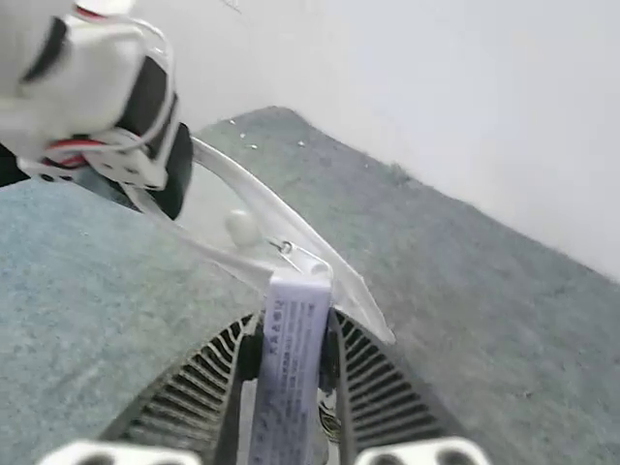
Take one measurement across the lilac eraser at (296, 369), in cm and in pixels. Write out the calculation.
Actual size ≈ 1.6 cm
Endpoints: (260, 366), (317, 372)
Size in pixels = √((317 − 260)² + (372 − 366)²) = 57 px
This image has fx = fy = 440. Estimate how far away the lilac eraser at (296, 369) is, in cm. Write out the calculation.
Depth = focal length × actual size / size in pixels = 440 × 1.6 / 57 = 12.4 cm
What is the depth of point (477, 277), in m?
0.407
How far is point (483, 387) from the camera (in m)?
0.317
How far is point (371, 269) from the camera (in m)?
0.409
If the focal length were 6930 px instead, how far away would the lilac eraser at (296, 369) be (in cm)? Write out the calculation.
Depth = focal length × actual size / size in pixels = 6930 × 1.6 / 57 = 194.5 cm
